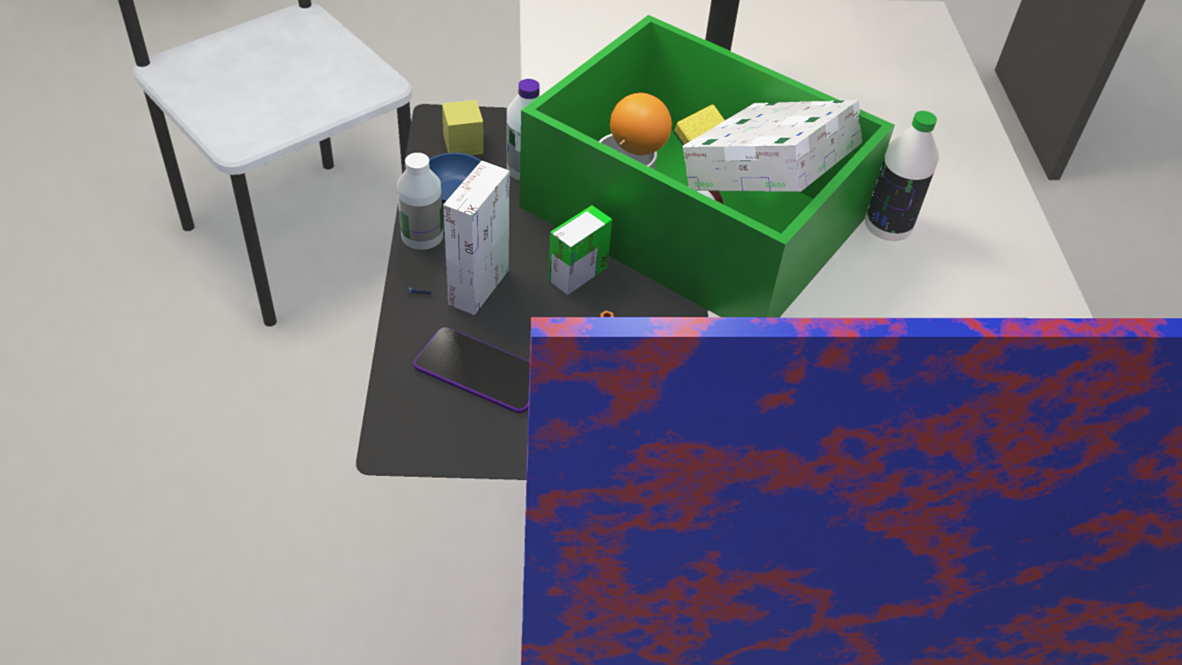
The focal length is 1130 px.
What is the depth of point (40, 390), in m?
2.331
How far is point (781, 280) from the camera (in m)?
1.412
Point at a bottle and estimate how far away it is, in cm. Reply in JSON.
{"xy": [903, 181], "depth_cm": 153.5}
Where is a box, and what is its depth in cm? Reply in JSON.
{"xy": [579, 249], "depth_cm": 145.8}
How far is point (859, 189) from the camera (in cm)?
152.3
